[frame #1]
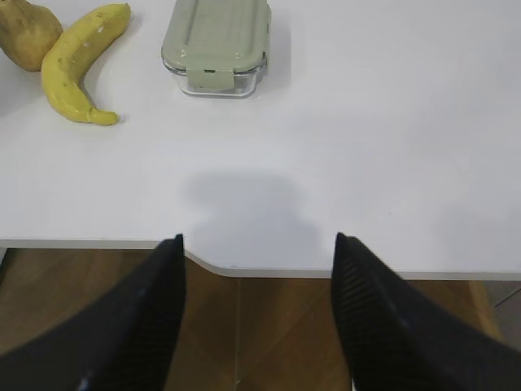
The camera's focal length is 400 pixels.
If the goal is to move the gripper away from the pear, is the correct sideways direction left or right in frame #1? right
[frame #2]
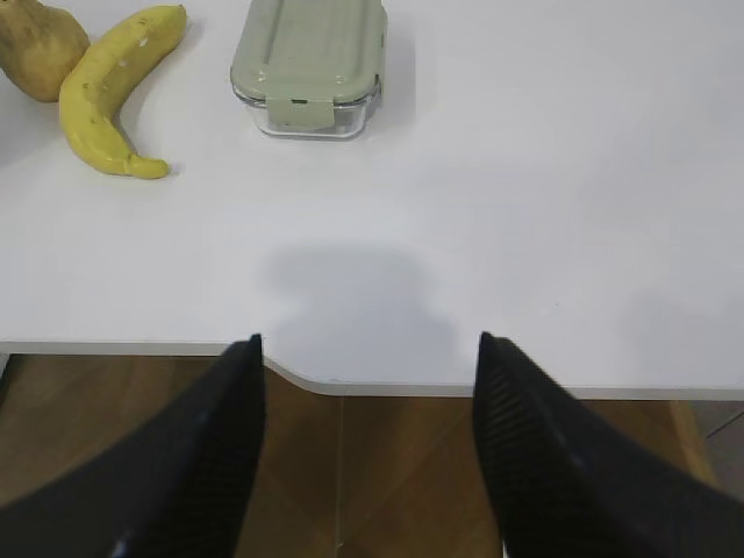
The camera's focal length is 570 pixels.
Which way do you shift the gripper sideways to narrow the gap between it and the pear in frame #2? left
